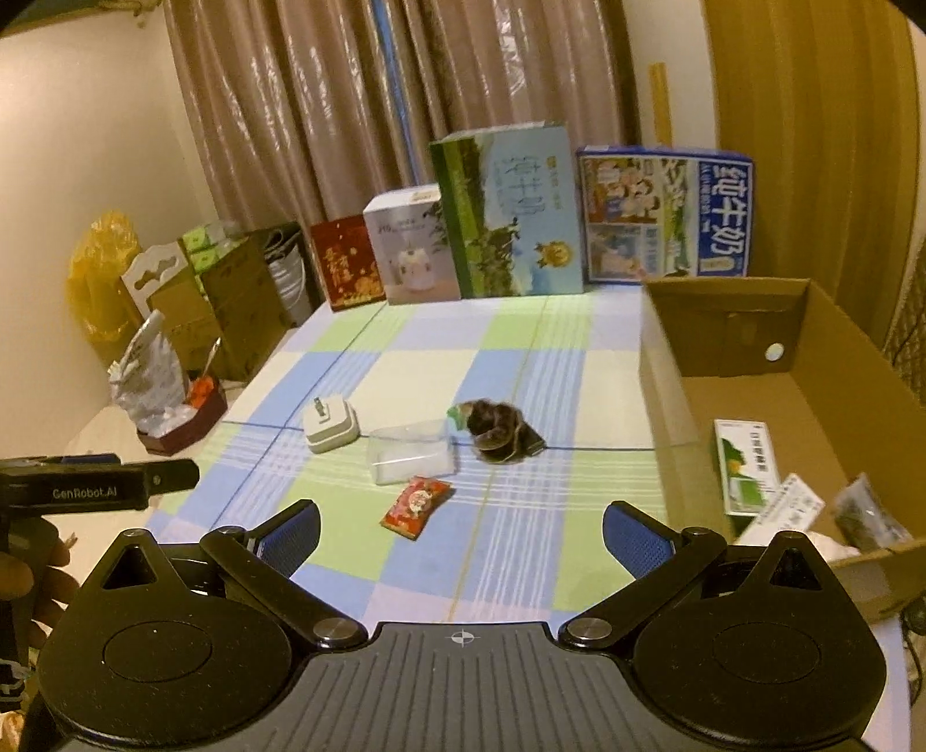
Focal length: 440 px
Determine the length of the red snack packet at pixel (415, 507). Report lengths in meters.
Approximately 0.064 meters.
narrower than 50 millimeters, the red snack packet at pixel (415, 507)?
Yes
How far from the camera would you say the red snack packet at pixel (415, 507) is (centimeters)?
Approximately 39.2 centimeters.
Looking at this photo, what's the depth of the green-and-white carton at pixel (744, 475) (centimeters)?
Roughly 31.4 centimeters from the viewpoint.
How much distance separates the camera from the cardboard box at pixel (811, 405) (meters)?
That's 0.385 meters.
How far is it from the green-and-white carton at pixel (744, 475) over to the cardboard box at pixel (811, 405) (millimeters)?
Straight line: 186 millimeters.
